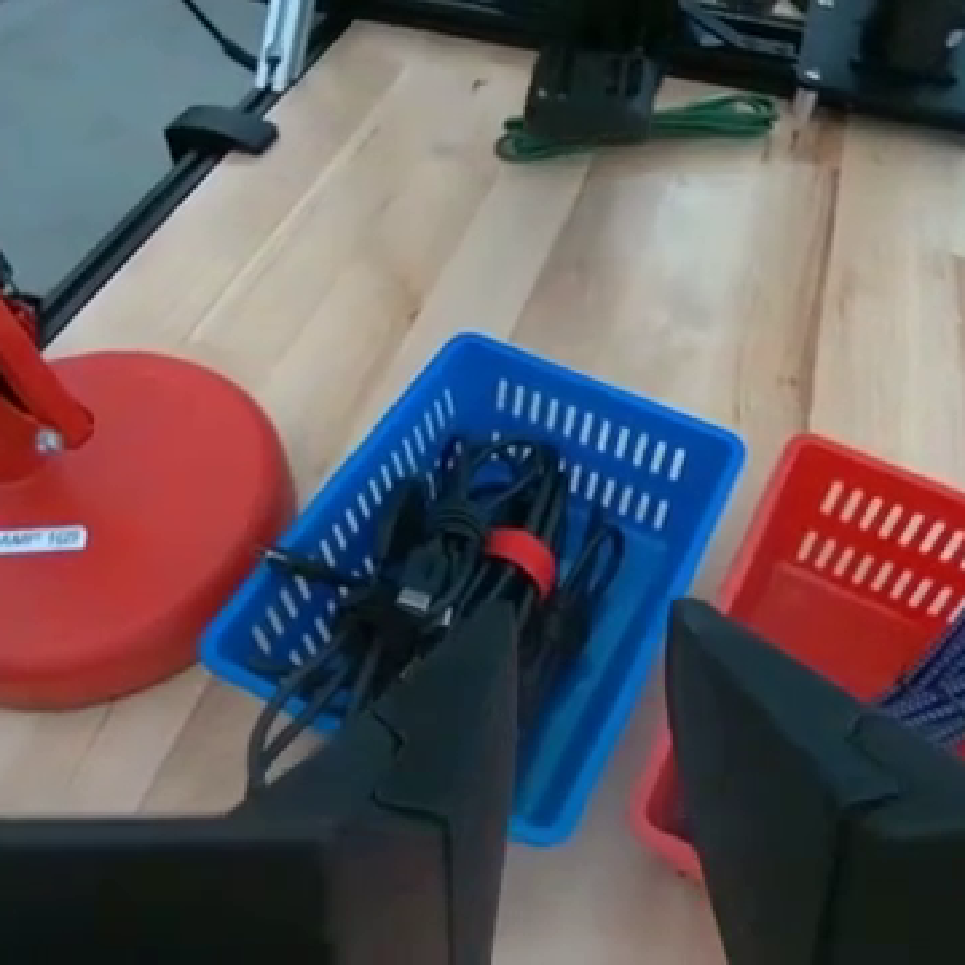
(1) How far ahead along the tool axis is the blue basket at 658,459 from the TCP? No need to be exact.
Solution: approx. 198 millimetres
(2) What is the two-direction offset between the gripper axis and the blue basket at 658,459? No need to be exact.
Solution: 40 millimetres to the right, then 44 millimetres down
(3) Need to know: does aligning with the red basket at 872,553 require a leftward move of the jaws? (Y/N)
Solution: N
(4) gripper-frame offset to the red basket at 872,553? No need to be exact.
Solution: 116 millimetres to the right, then 74 millimetres down, then 185 millimetres forward
